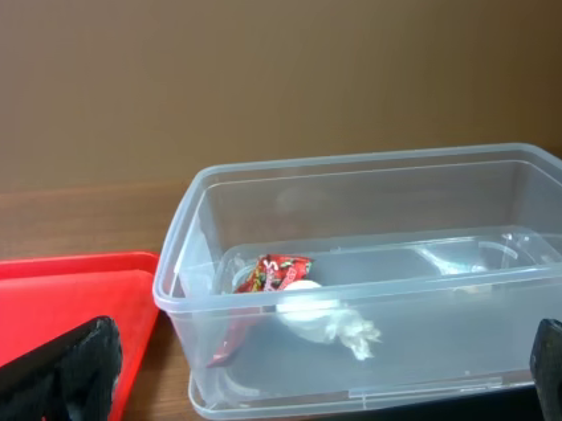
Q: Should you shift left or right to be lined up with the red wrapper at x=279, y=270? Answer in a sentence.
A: In the photo, the red wrapper at x=279, y=270 is found to the left of the gripper.
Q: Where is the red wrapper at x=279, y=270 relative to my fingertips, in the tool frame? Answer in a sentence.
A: Using the gripper's own axes, the move from the fingertips to the red wrapper at x=279, y=270 is 1.7 inches to the left, 6.4 inches down and 9.7 inches forward.
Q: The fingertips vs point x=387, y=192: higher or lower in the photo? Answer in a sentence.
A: The fingertips are lower in the photo.
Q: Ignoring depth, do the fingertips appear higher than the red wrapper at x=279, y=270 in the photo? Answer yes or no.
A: No.
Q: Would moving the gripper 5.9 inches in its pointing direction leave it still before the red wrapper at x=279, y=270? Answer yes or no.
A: yes
